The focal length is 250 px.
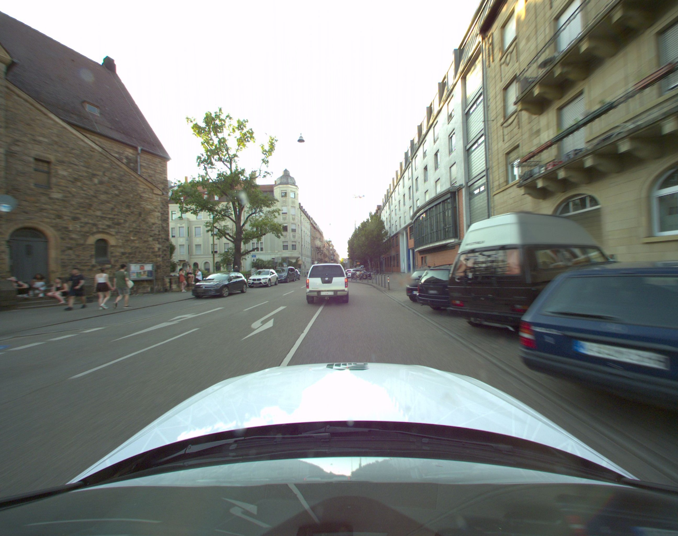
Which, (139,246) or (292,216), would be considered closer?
(139,246)

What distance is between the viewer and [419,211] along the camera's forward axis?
2745 cm

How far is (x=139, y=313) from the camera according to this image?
9.76 metres

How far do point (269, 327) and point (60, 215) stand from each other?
14.6 m

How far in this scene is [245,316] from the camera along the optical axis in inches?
334

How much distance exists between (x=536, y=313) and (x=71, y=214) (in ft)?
65.1

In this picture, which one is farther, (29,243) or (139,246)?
(139,246)

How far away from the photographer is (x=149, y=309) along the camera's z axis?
10720 mm

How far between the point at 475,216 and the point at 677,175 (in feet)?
35.0

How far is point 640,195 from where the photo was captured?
744cm

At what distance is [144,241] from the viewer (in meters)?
16.4

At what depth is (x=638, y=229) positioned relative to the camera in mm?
7519

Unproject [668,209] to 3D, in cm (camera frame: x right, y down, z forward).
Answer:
(987, -171, 770)

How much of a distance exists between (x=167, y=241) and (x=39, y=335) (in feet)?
51.6

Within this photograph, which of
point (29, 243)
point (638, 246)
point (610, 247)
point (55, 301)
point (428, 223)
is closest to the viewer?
point (638, 246)

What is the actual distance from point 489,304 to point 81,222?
63.7 ft

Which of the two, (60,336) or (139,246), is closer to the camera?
(60,336)

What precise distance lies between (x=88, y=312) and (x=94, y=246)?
6.69m

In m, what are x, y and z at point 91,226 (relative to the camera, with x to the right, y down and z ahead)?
(-13.95, -2.16, 14.05)

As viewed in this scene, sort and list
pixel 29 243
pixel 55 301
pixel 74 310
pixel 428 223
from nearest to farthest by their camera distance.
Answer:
pixel 74 310 → pixel 55 301 → pixel 29 243 → pixel 428 223

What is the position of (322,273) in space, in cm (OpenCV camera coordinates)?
(-98, 33, 1182)

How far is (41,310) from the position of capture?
10508 mm

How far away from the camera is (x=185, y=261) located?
169ft
